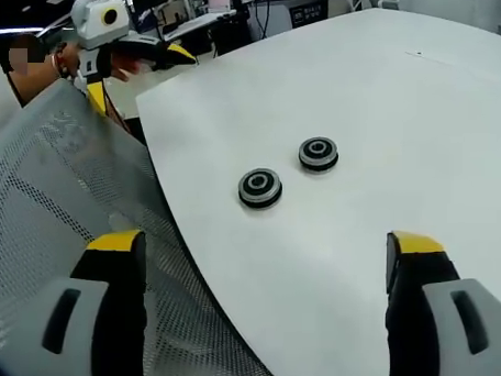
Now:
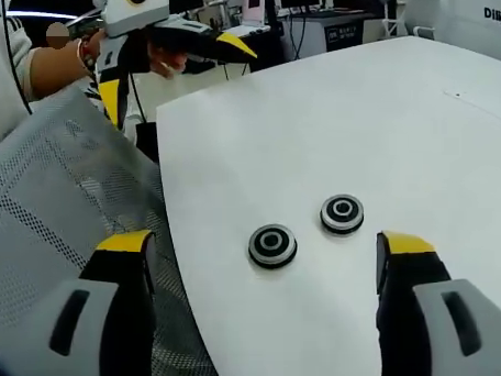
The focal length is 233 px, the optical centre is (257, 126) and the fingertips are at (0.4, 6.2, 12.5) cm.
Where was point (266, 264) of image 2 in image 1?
[254, 203]
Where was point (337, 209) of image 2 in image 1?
[313, 148]
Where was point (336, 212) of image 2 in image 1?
[312, 151]
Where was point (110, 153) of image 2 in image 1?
[101, 138]
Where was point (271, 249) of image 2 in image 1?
[258, 188]
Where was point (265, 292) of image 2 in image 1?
[258, 229]
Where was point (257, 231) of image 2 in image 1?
[245, 176]
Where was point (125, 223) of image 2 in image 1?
[121, 207]
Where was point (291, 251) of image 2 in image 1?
[277, 189]
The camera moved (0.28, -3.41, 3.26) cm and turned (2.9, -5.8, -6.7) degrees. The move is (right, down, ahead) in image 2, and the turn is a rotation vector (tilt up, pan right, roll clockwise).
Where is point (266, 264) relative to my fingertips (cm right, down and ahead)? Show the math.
Same point in image 1: (254, 203)
Lens distortion: too large to triangulate
Depth ≈ 17.4 cm
Right of the camera ≈ 0.7 cm
Down from the camera ≈ 11.8 cm
From the fingertips = (right, down, depth) - fingertips = (0.7, 11.8, 17.4) - (0.4, 6.2, 12.5) = (0.3, 5.6, 4.9) cm
Between the fingers? no
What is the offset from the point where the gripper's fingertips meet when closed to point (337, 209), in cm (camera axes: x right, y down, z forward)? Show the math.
Same point in image 1: (313, 148)
Lens distortion: too large to triangulate
Depth ≈ 20.3 cm
Right of the camera ≈ 7.6 cm
Down from the camera ≈ 8.0 cm
From the fingertips = (right, down, depth) - fingertips = (7.6, 8.0, 20.3) - (0.4, 6.2, 12.5) = (7.2, 1.8, 7.8) cm
Between the fingers? no
